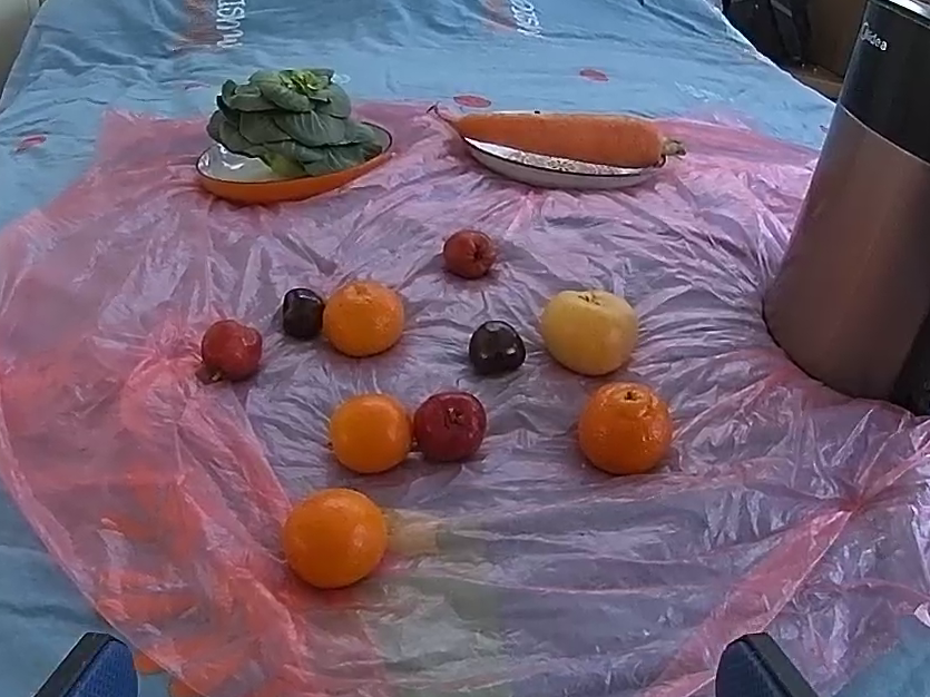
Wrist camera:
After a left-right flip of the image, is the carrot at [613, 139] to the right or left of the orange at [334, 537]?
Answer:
Left.
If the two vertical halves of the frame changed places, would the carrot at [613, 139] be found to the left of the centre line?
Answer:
Yes.
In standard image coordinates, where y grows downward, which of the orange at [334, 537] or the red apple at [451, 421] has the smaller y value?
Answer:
The red apple.
